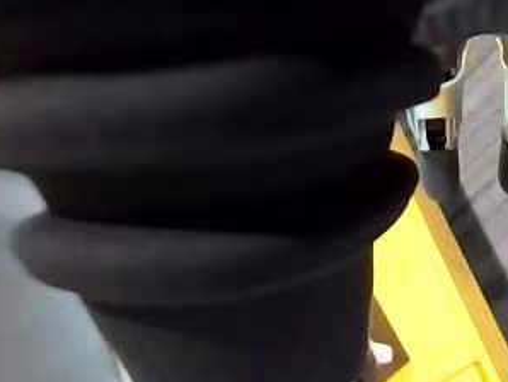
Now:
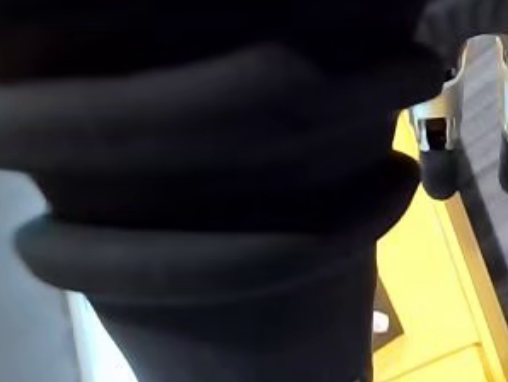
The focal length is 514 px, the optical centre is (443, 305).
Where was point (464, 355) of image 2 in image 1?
[466, 375]
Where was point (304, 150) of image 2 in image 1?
on the gripper
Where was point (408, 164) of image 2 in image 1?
on the gripper
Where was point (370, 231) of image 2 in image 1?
on the gripper
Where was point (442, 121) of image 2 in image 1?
on the gripper
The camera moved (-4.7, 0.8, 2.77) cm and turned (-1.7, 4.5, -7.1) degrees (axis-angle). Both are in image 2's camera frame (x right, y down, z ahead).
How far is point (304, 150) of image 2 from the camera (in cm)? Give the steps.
Match in image 1: it moves with the camera, so can't triangulate
Estimated depth ~ 5.0 cm
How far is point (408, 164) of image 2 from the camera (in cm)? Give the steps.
Match in image 1: it moves with the camera, so can't triangulate
Estimated depth ~ 6.3 cm
